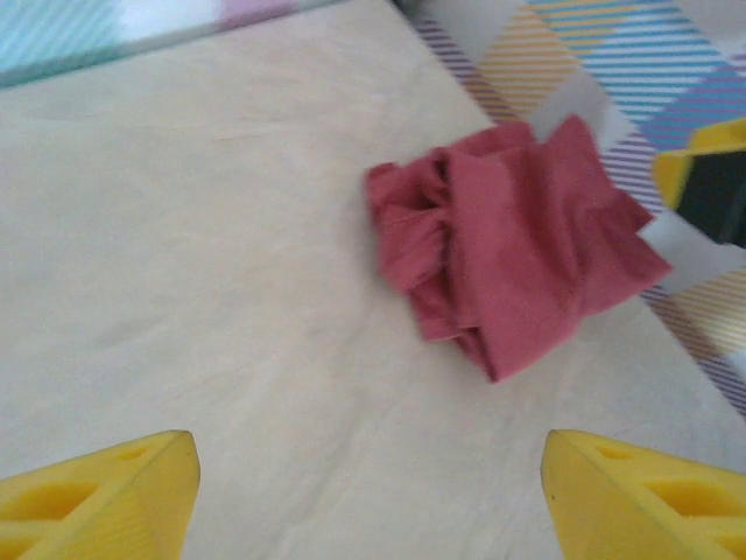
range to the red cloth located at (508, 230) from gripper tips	28.3 cm
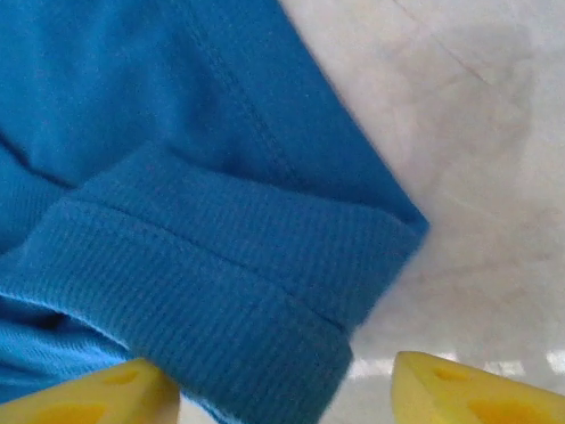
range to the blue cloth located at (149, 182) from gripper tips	5.2 cm
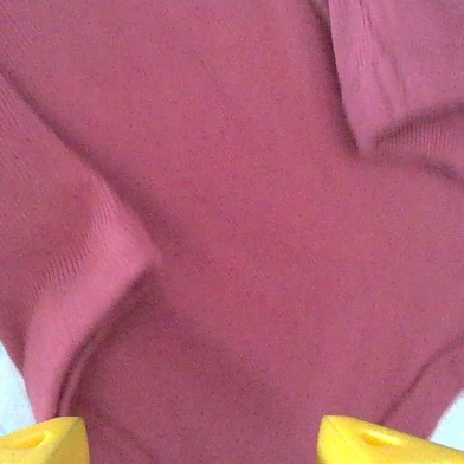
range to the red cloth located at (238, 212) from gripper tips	9.4 cm
